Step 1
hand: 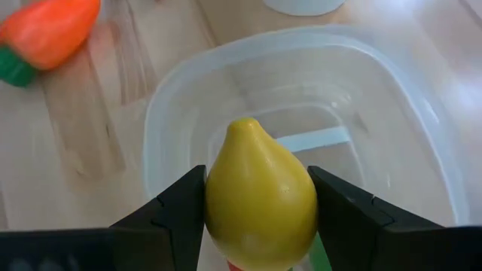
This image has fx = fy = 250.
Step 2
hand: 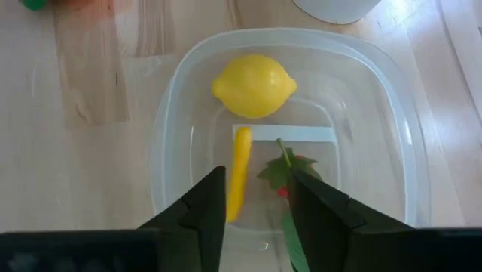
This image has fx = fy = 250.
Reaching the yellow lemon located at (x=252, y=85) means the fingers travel 0.2 cm to the left, 3.1 cm up and 5.9 cm forward.
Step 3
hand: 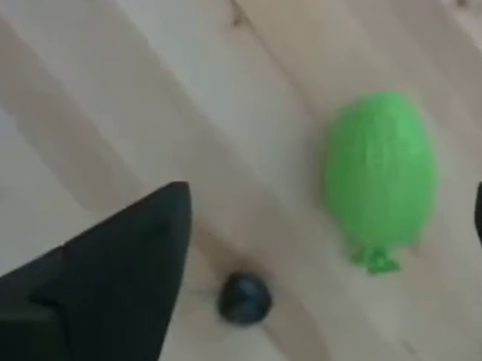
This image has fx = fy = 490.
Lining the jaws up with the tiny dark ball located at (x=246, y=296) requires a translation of 3.5 cm to the left and 9.5 cm down.
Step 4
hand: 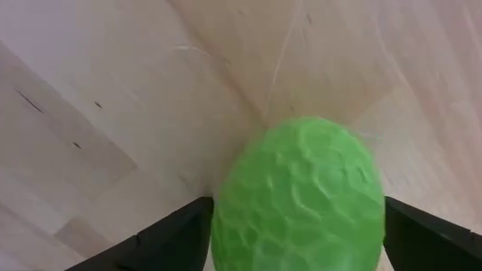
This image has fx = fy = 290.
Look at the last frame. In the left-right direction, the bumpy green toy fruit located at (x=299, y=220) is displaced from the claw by 0.4 cm to the left.
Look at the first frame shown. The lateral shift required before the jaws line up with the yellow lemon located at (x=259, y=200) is 0.4 cm to the left.
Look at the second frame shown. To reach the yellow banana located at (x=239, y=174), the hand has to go left.
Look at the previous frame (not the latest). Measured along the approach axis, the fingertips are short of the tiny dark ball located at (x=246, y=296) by 8.1 cm.
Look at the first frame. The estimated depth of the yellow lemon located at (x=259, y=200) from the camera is 7.9 cm.
